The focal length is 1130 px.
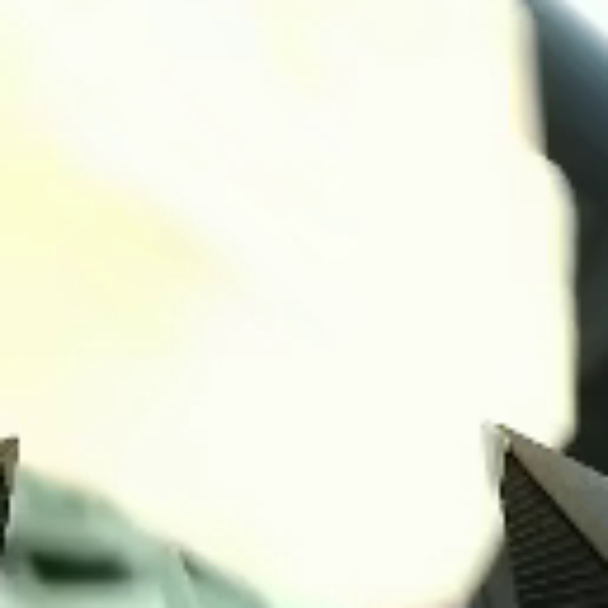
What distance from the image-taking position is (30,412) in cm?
30.9

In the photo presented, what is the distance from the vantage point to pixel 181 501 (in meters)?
0.328

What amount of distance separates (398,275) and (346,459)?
0.059 meters

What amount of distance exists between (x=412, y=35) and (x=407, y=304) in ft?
0.242

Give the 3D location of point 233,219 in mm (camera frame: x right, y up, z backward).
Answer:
(-18, 22, -296)

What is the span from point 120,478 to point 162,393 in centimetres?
2.9

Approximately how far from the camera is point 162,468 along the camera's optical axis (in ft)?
1.059

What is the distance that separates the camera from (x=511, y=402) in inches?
13.07

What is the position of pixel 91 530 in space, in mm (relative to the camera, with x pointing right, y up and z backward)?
(-62, -66, -327)

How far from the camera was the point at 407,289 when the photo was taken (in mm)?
312

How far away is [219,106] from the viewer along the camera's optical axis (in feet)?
0.926

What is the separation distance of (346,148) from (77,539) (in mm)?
138

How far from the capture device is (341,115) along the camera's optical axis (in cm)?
28.8

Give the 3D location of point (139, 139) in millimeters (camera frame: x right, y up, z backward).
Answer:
(-41, 42, -283)

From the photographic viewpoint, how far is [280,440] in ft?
1.067

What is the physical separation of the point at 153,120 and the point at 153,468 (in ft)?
0.334

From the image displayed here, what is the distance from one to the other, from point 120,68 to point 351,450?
5.06 inches

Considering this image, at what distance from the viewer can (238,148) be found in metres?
0.288
